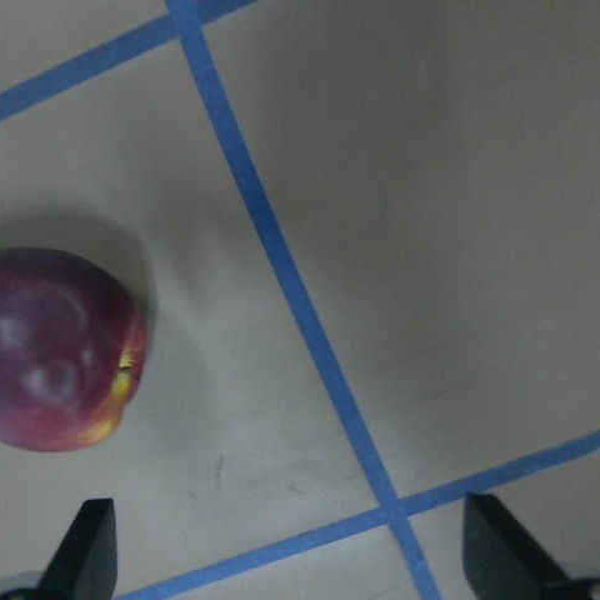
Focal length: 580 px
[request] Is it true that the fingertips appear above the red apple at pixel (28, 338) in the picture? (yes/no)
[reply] No.
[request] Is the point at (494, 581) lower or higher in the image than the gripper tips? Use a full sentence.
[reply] The point at (494, 581) is lower in the image.
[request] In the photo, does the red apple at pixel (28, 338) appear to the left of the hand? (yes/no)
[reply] yes
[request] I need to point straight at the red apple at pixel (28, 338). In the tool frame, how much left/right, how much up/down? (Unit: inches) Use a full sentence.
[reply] The sideways and vertical offset from the gripper's axis to the red apple at pixel (28, 338) is 3.7 in to the left and 1.5 in up.
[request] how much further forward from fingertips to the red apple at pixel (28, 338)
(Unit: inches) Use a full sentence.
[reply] The forward offset of the red apple at pixel (28, 338) from the gripper's fingertips along the gripper's axis is 2.5 in.
